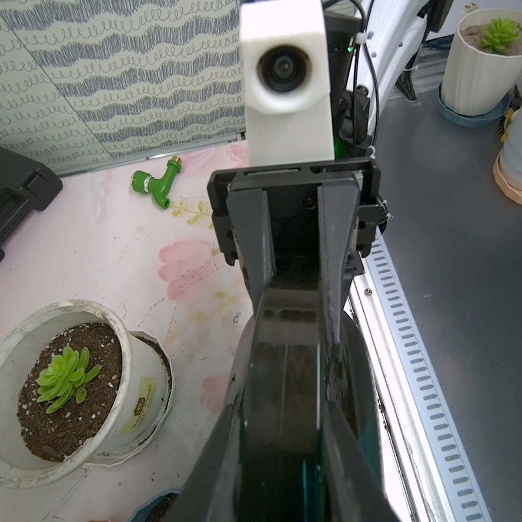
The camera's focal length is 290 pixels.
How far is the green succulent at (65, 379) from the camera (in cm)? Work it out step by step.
Real size ≈ 5.4 cm
Opposite edges: (51, 360), (82, 401)
Apparent size = √((82 − 51)² + (401 − 360)²) = 51 px
Distance = focal length × real size ÷ apparent size = 290 × 5.4 ÷ 51 = 30.7 cm
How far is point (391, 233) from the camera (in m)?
0.501
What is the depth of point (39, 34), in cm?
46.8
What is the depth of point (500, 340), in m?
0.414
